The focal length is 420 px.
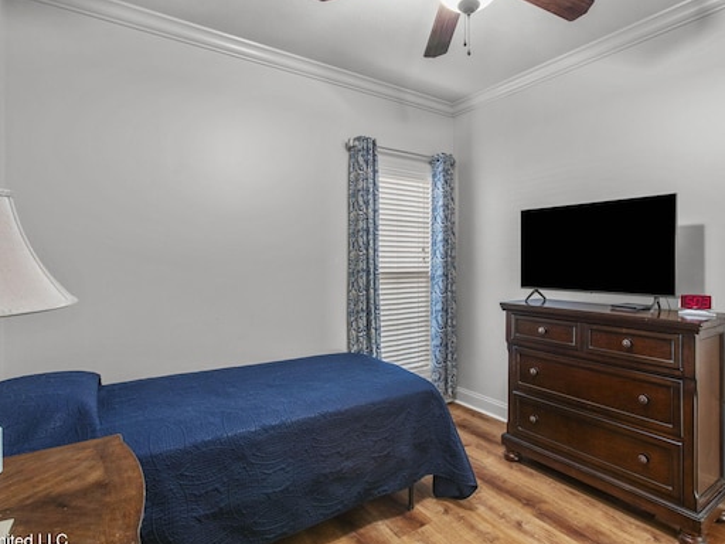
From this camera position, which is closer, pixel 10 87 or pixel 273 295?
pixel 10 87

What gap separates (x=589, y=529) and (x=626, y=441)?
488 millimetres

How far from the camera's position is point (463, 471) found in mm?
2310

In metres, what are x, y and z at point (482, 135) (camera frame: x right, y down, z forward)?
(1.09, -1.23, 3.71)

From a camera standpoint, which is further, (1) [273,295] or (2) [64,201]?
(1) [273,295]

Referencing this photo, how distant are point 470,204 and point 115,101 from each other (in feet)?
9.11

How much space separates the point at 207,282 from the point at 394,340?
1.64 metres

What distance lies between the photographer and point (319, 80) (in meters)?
3.28

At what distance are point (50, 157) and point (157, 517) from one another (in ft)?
6.55

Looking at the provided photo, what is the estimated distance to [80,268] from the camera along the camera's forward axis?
2.55 meters

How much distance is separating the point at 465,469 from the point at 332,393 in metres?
0.86

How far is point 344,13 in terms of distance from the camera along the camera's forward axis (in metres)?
2.54

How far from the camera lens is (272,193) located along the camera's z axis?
3.11 metres

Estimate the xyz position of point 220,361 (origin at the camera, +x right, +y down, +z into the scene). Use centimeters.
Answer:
(-94, 60, 293)

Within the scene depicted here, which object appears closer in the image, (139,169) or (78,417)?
(78,417)

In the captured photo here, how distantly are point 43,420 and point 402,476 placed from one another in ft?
5.23

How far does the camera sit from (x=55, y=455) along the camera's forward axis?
52.4 inches

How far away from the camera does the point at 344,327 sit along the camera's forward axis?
11.2 feet

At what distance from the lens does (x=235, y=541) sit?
1795 millimetres

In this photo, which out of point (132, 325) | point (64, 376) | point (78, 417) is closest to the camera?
point (78, 417)

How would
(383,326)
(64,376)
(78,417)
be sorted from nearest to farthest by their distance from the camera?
(78,417), (64,376), (383,326)

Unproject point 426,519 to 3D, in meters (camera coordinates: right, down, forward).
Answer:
(0.35, 1.32, 2.25)

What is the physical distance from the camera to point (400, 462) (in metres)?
2.22
